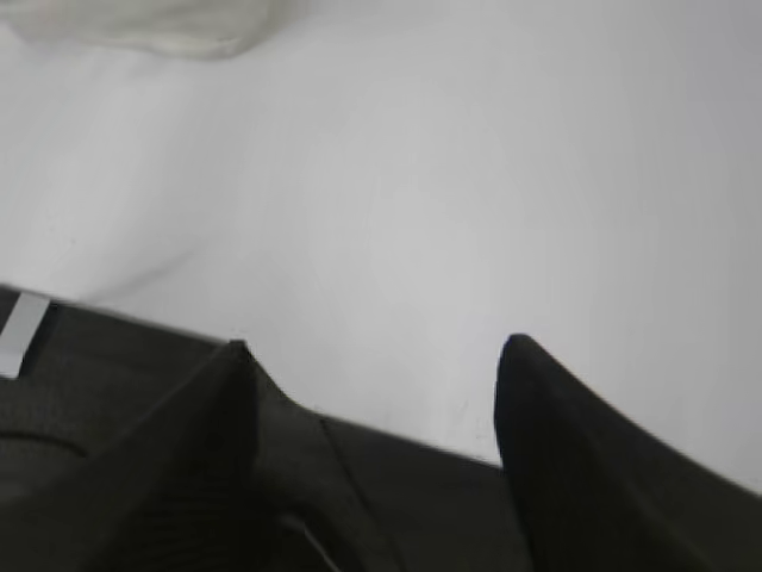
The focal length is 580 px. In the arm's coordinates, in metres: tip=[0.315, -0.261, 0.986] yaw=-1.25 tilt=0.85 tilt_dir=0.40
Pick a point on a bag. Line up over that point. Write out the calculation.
Bag: at (156, 26)
Spot straight below the gripper: (406, 468)
Gap right in the picture ≈ -0.150 m
Gap up in the picture ≈ 0.267 m
Picture right, in the arm's axes = (cos(yaw), sin(yaw)) = (cos(-1.25), sin(-1.25)) = (0.315, -0.949)
Picture up, in the arm's axes = (-sin(yaw), cos(yaw)) = (0.949, 0.315)
Move = gap right × picture right + gap up × picture up = -0.150 × (0.315, -0.949) + 0.267 × (0.949, 0.315) = (0.206, 0.226) m
Goal = tip + move = (0.315, -0.261) + (0.206, 0.226) = (0.521, -0.035) m
Distance to move = √(0.206² + 0.226²) = 0.306 m
Already lined up (within 0.02 m)? 0.306 ≥ 0.02, so no
